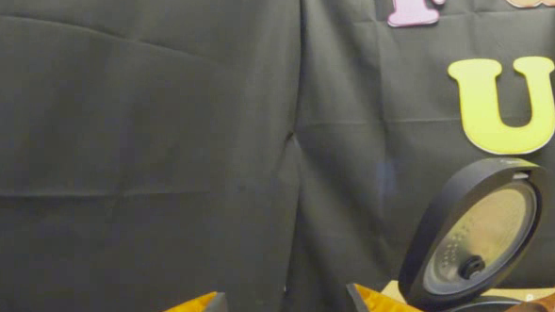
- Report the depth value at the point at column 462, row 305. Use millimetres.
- The point at column 462, row 305 sits about 345 mm away.
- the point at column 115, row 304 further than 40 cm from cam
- yes
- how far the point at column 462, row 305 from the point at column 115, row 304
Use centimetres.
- About 69.3 cm.
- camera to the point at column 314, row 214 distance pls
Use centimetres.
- It's roughly 100.3 cm from the lens.
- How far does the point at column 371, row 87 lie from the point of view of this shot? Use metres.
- It's roughly 0.937 m from the lens.
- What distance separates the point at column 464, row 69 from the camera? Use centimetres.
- Maybe 76.6 cm.
